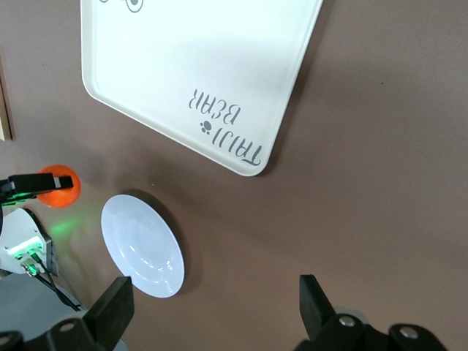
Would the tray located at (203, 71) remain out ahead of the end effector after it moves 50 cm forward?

No

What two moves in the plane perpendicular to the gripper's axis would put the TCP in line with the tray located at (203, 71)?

3.1 cm to the left, then 17.7 cm up

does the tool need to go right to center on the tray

No

